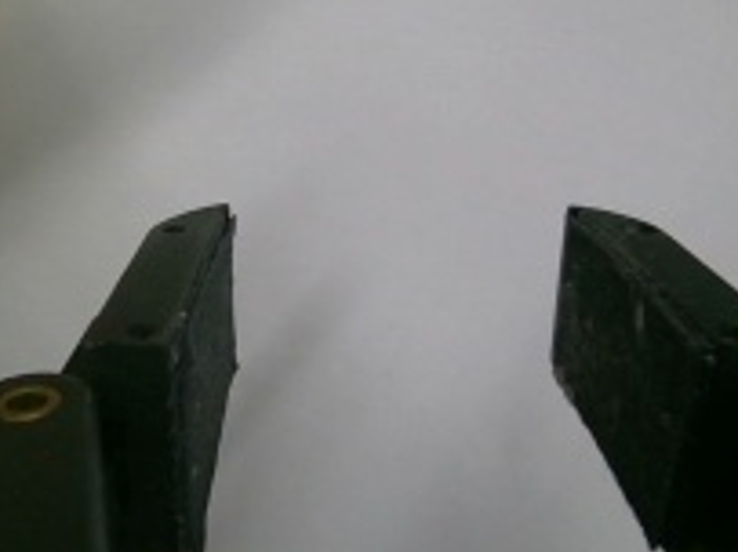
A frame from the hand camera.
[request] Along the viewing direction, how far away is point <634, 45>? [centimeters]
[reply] Point <634, 45> lies at roughly 21.0 centimeters from the camera.
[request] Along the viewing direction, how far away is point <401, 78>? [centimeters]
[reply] Point <401, 78> lies at roughly 18.4 centimeters from the camera.
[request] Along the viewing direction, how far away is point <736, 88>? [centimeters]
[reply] Point <736, 88> lies at roughly 21.4 centimeters from the camera.
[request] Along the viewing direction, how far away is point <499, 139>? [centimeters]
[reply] Point <499, 139> lies at roughly 18.5 centimeters from the camera.
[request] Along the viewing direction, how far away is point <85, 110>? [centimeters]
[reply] Point <85, 110> lies at roughly 15.7 centimeters from the camera.
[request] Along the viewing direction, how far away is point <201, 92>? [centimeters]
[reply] Point <201, 92> lies at roughly 16.6 centimeters from the camera.
